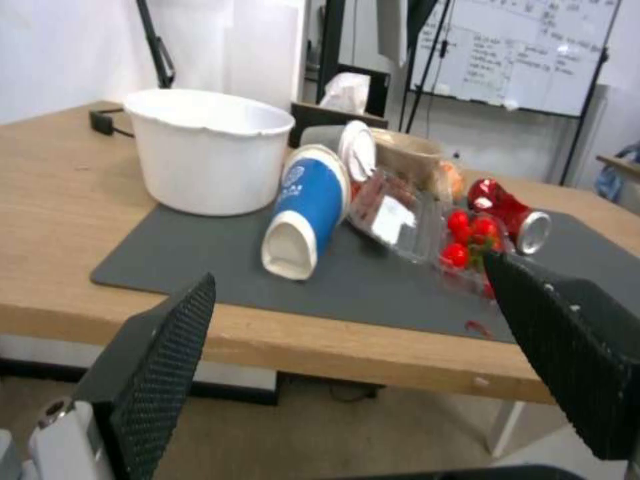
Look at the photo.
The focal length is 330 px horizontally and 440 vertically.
Q: Measure the surface at (31, 367) to the surface at (179, 335), straight line. (Unit: millimetres)
A: Around 1327 millimetres
Q: Distance of the surface at (65, 94) from the lens in millimetres?
A: Around 773 millimetres
Q: How much distance lies between the surface at (571, 113) and the surface at (65, 94), point to point in millimetres?
A: Around 3295 millimetres
